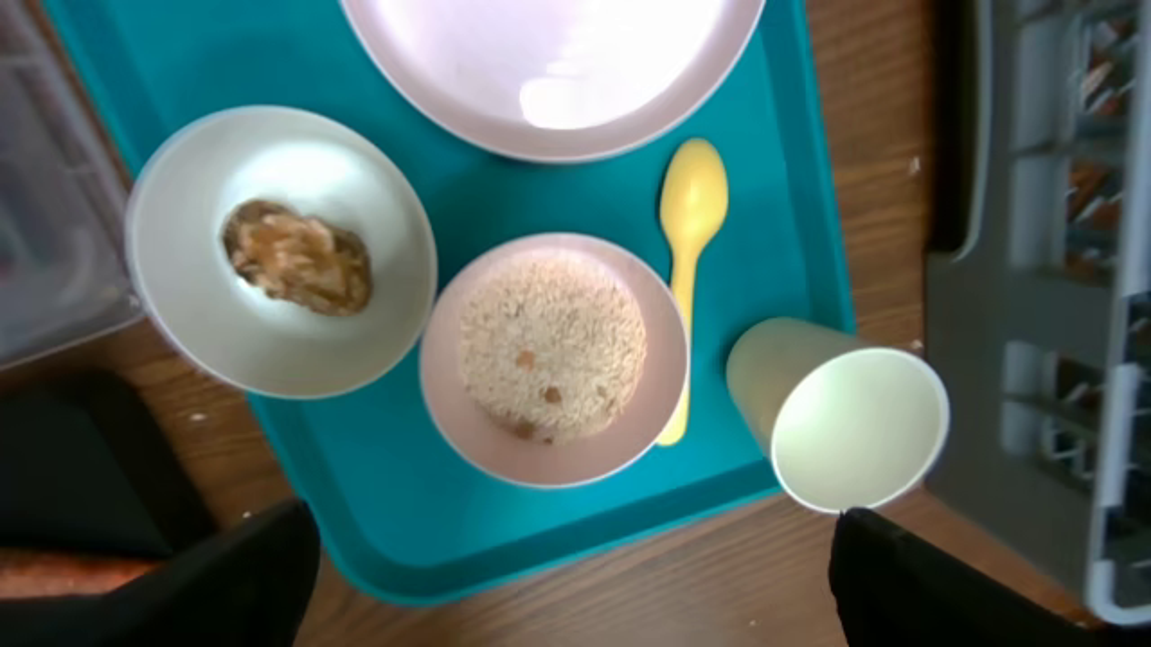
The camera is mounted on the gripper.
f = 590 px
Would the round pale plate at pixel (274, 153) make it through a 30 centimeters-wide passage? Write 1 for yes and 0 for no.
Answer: 1
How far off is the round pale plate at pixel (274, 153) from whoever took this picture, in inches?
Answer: 10 inches
